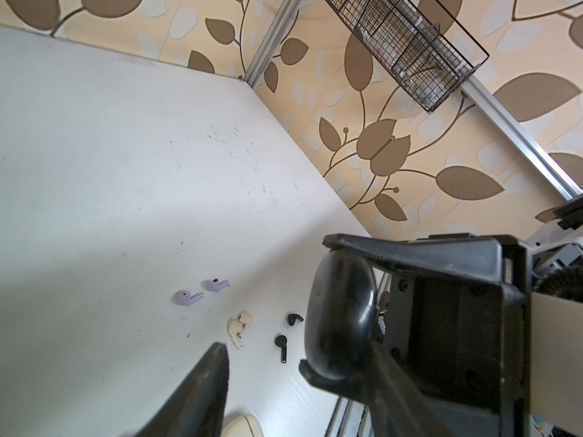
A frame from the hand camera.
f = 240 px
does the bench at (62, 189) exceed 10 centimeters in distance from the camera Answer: yes
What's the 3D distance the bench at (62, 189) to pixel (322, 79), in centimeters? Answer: 69.2 centimeters
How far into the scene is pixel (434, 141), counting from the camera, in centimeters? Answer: 64.3 centimeters
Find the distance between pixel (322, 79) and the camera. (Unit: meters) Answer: 0.750 meters
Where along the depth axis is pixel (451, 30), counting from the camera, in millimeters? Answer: 557 millimeters
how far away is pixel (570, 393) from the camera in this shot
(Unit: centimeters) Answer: 9.1 centimeters
